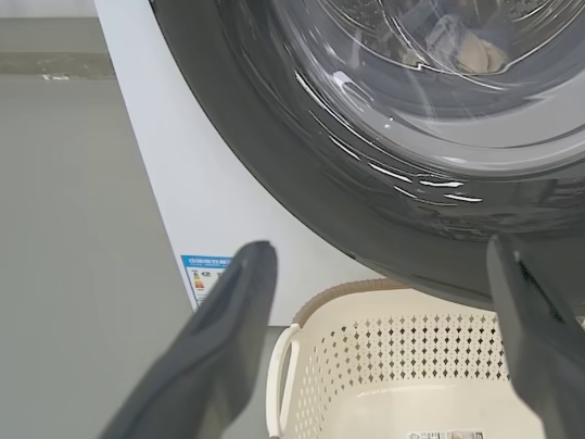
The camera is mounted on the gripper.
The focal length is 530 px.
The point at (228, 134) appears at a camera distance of 45.2 centimetres.
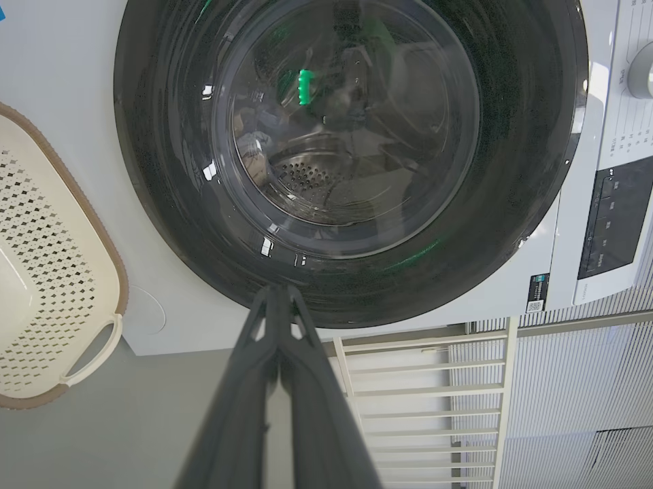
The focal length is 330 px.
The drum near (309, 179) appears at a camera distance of 42.6 centimetres.
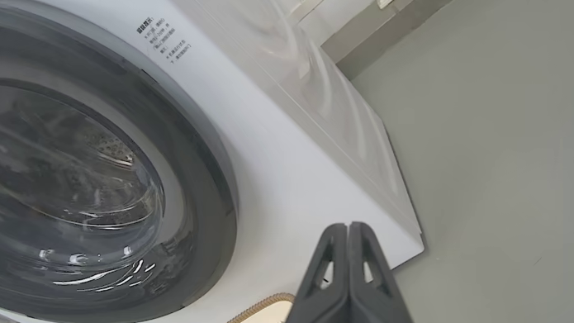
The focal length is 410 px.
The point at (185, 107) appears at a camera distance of 42.5 centimetres.
